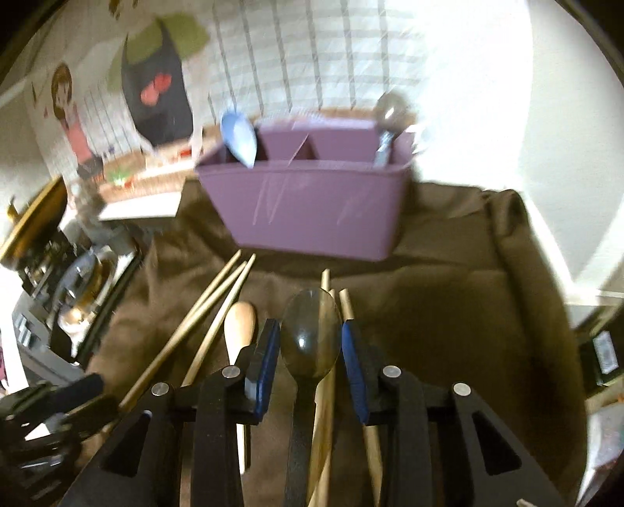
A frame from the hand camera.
For the point at 381,273 versus the point at 366,429, the deeper object is the point at 381,273.
The point at 109,201 appears at a camera distance of 0.475 m.
In this photo, of the point at 262,144 and the point at 217,103, the more distant one is the point at 217,103.
